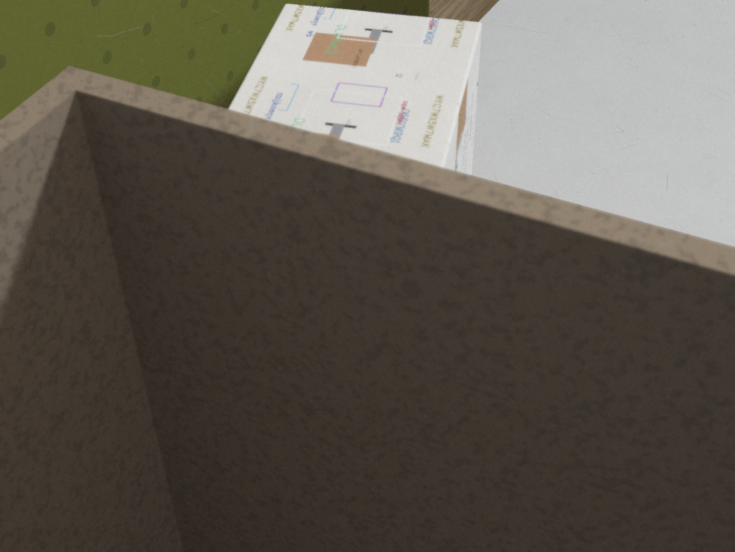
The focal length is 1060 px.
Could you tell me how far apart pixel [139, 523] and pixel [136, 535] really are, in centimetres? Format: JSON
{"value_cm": 0.4}

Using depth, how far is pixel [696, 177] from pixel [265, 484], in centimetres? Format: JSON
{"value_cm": 34.9}

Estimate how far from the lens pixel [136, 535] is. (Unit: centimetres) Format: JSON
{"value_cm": 33.9}

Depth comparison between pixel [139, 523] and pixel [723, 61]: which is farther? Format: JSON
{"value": "pixel [723, 61]"}

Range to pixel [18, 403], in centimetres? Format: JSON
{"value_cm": 26.0}

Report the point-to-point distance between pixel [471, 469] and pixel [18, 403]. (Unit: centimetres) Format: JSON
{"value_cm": 11.4}

